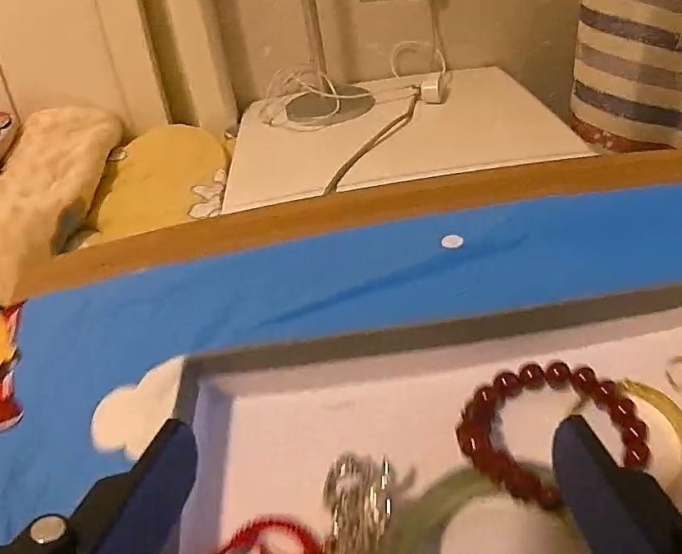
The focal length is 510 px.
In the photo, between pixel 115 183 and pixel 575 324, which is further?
pixel 115 183

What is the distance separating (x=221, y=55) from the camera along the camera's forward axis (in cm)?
83.9

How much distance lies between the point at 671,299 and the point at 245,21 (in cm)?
86.5

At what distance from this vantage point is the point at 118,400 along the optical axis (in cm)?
23.5

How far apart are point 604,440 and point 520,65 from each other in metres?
0.935

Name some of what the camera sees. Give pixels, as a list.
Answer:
- dark red bead bracelet (542, 409)
- gold bangle (673, 417)
- silver chain (357, 503)

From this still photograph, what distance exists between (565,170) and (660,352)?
0.566ft

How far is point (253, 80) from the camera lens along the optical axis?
91.6cm

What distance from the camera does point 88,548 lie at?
66mm

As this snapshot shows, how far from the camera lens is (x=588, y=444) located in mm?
90

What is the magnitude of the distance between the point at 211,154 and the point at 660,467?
30.15 inches

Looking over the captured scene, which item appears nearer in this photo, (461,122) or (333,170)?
(333,170)

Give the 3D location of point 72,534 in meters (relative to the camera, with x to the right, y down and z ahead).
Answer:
(-0.046, 0.042, 0.068)

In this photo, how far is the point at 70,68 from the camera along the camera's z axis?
2.632 ft

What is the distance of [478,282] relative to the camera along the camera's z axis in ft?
0.852

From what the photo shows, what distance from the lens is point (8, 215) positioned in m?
0.600

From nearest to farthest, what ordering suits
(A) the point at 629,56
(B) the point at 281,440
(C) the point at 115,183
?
(B) the point at 281,440 < (A) the point at 629,56 < (C) the point at 115,183

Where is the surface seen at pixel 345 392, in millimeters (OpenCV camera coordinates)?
(2, 52, 222)
